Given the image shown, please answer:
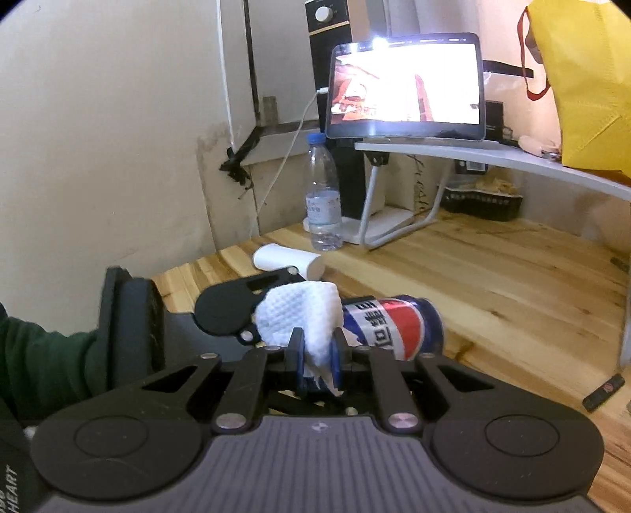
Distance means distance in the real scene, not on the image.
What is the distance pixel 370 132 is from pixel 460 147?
13.8 centimetres

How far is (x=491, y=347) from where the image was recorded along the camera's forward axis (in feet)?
0.964

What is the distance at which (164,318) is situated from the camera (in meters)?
0.179

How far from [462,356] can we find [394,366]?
0.862ft

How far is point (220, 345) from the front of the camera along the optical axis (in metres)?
0.187

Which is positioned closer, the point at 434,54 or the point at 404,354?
the point at 404,354

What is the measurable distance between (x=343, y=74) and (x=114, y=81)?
0.463 meters

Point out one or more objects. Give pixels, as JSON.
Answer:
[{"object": "water bottle", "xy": [323, 197]}]

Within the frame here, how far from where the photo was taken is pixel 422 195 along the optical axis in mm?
695

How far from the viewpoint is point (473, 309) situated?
360 mm

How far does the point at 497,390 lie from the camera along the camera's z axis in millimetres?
62

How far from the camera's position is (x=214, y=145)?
58.1cm

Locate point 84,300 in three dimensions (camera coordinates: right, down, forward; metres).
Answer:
(-0.523, 0.074, 0.502)

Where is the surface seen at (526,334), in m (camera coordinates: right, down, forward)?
(0.266, 0.084, 0.298)

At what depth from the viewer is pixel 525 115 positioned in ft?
1.580

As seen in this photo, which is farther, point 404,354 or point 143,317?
point 404,354

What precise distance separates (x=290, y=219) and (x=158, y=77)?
48.3 centimetres

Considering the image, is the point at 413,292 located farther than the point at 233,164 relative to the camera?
No
